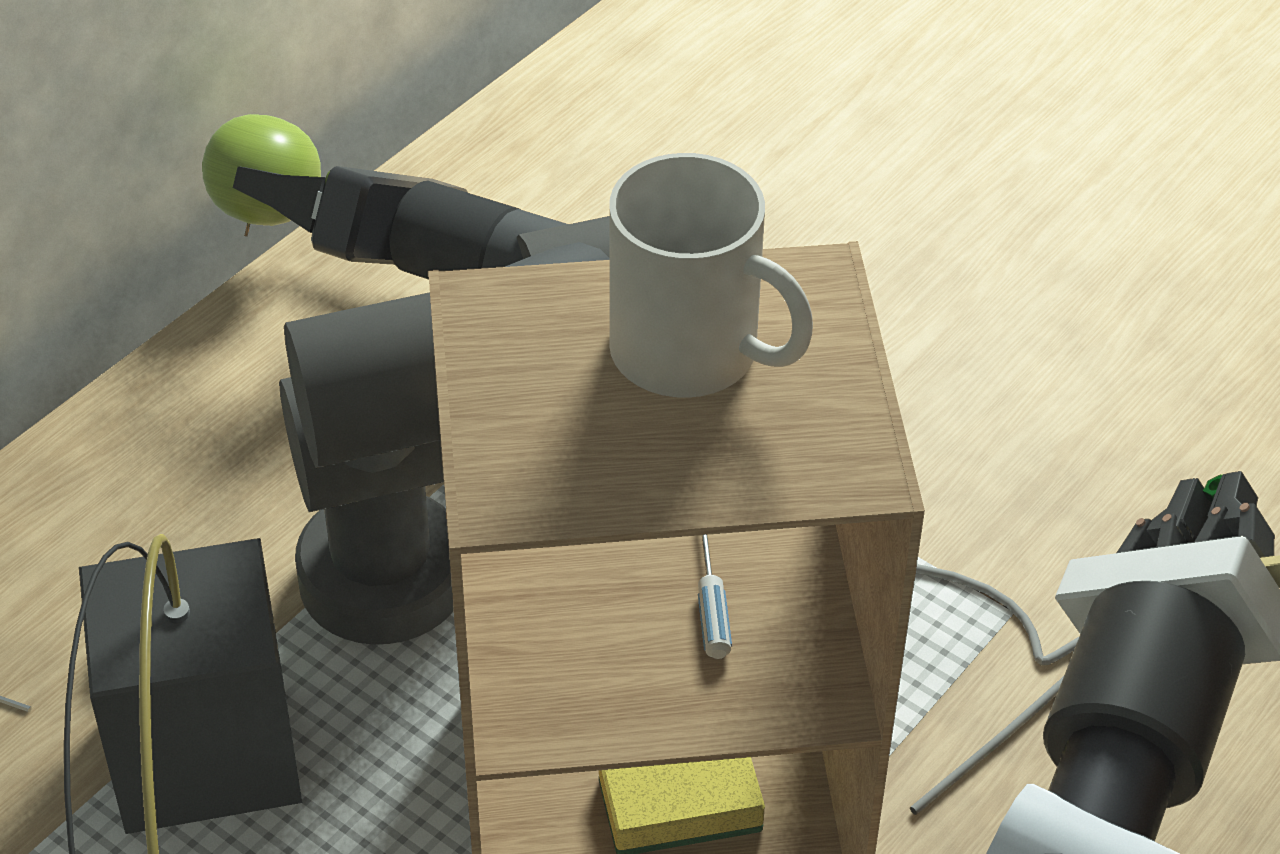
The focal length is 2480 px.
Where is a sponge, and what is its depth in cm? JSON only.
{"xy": [681, 804], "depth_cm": 147.3}
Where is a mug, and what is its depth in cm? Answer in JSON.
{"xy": [698, 296], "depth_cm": 117.3}
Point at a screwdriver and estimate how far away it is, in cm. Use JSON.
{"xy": [713, 611], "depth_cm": 135.1}
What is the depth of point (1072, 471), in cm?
170.0
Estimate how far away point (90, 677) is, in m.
1.398
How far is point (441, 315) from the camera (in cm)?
126.0
